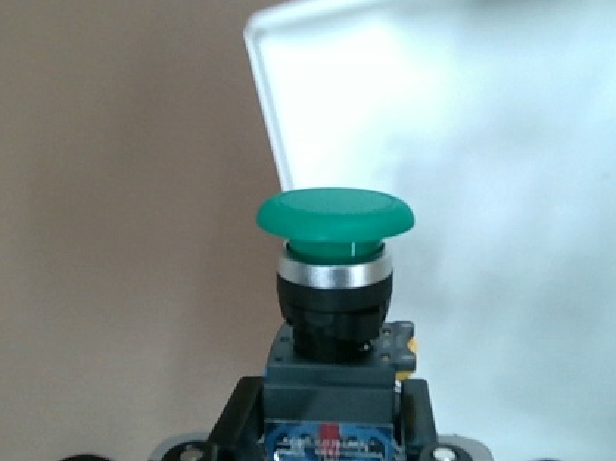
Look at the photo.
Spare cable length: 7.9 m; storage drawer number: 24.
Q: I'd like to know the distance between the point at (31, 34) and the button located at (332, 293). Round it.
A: 28 cm
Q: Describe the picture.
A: A green push button on a black base sits in front of a brown surface and a bright white tray-like object with a raised edge.
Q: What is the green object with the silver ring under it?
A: It is a mushroom-style push button.
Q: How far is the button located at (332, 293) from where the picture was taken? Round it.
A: 14 cm
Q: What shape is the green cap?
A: The green cap is round and fairly flat, like a mushroom top.
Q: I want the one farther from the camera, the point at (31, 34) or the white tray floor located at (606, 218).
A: The point at (31, 34)
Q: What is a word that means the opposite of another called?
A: It is called an antonym.
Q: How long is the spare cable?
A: 7.9 m
